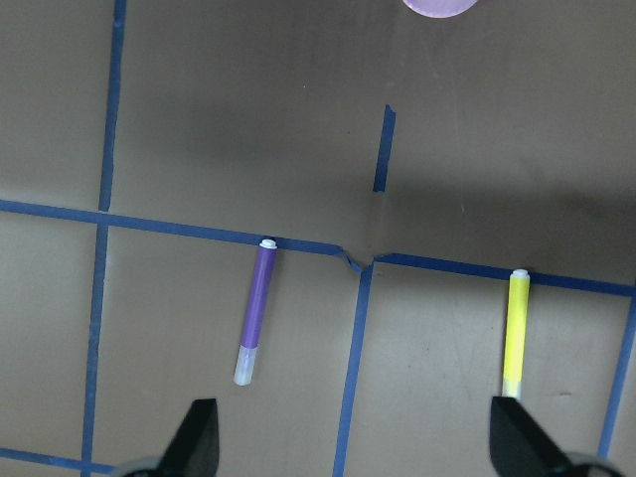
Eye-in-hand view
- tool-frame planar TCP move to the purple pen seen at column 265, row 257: 6 cm left, 2 cm up
